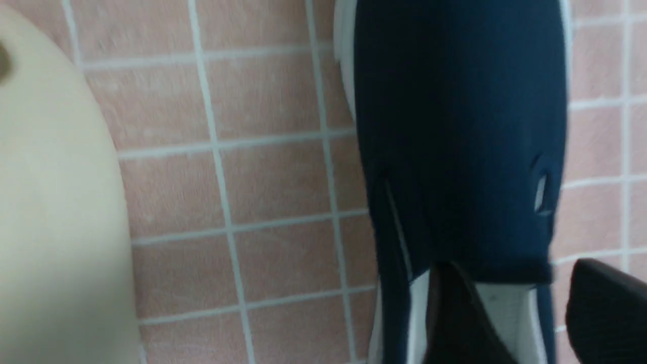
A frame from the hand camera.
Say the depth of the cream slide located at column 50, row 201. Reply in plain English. It's 6.2 inches away.
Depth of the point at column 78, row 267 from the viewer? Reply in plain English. It's 6.5 inches away.
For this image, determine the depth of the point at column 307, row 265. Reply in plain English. It's about 8.6 inches away.
